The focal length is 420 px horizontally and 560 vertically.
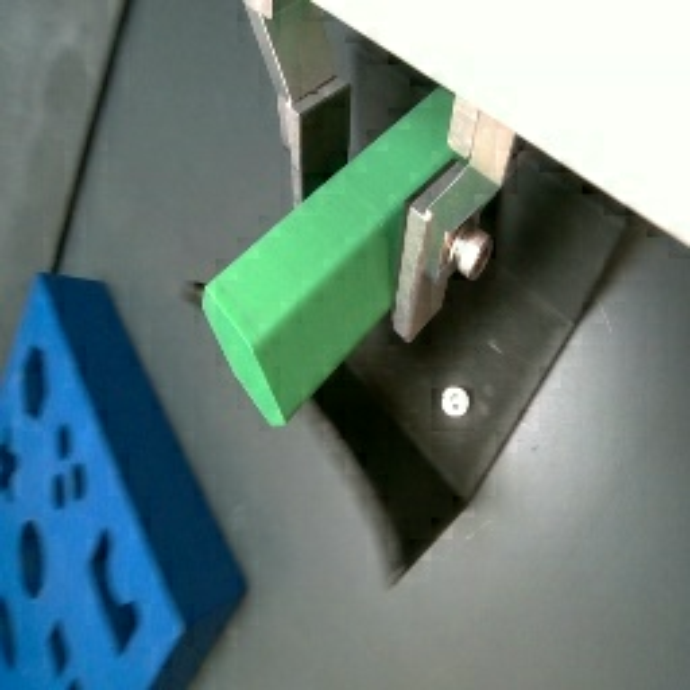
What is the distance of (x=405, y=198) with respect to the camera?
0.138 m

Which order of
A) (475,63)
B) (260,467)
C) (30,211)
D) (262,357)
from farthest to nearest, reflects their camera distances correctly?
(30,211) → (260,467) → (262,357) → (475,63)

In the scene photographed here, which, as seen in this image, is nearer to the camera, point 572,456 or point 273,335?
point 273,335

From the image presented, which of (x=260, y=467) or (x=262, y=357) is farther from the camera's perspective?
(x=260, y=467)

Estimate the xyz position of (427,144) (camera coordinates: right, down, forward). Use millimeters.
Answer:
(32, -54, 148)

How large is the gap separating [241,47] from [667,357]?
10.27 inches

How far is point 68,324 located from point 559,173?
30.6cm

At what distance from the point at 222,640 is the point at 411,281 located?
0.752 feet

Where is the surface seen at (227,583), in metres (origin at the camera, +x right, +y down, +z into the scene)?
(-0.065, 0.105, 0.248)

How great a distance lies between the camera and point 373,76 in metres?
0.180

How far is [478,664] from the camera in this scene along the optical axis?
18.4 cm

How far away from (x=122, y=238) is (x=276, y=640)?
25.3cm

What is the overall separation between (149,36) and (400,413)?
29.4 centimetres

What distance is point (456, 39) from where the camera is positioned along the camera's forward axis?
0.074 meters

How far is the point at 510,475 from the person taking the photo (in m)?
0.178

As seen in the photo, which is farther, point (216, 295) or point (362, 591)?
point (362, 591)

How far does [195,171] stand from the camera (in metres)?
0.289

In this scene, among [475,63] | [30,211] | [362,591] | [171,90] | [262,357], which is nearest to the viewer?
[475,63]

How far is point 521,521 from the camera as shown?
17.5 centimetres

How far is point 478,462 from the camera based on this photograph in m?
0.179

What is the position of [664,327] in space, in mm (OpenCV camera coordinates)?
(118, -6, 151)

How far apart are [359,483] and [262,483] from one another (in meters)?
0.119

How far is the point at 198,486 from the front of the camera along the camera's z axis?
0.280 metres
